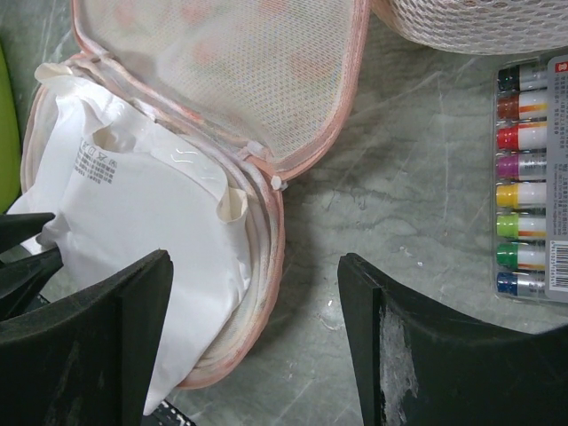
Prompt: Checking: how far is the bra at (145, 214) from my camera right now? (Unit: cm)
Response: 23.9 cm

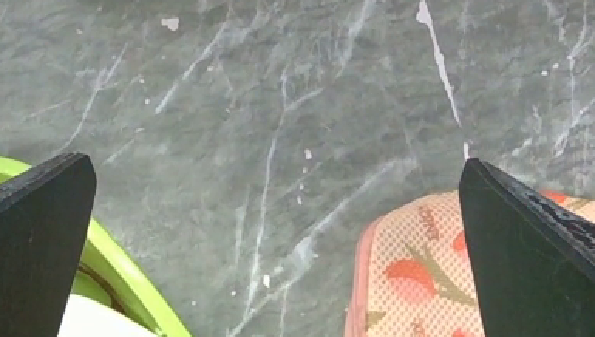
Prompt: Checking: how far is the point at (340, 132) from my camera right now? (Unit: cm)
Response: 43.1 cm

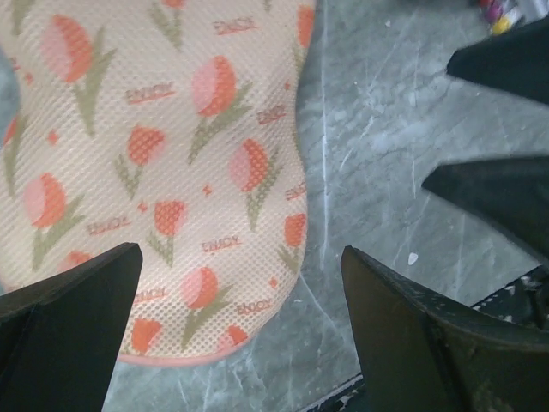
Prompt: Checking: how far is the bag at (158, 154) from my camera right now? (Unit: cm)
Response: 18.7 cm

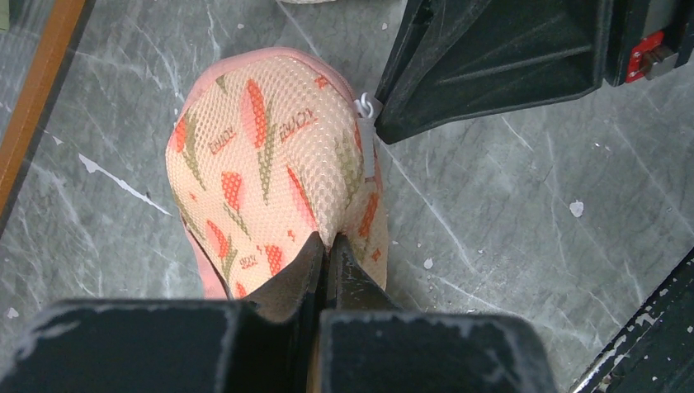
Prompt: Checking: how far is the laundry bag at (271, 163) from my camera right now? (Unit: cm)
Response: 16.1 cm

